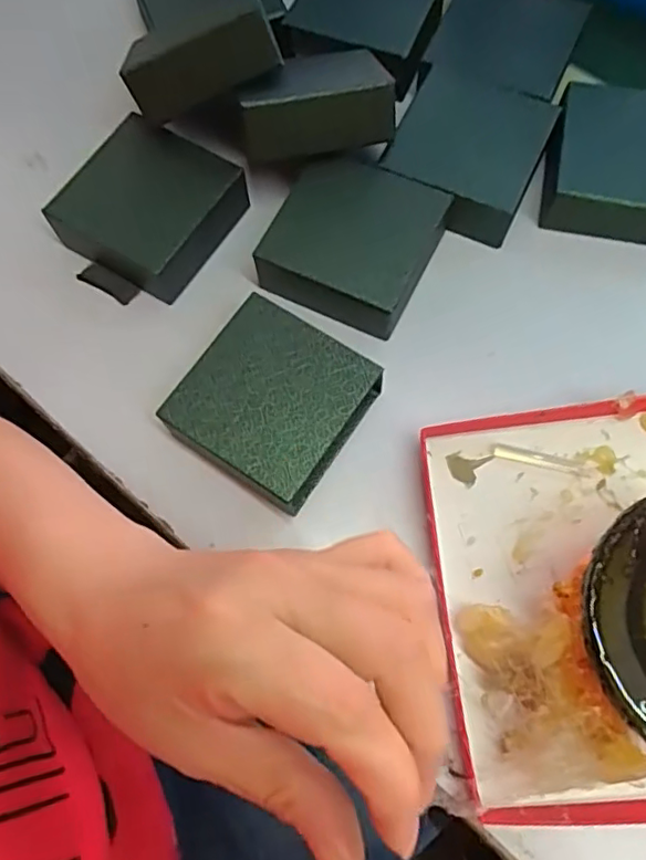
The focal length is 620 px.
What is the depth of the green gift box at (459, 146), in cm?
40.0
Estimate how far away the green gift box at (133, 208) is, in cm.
38.9
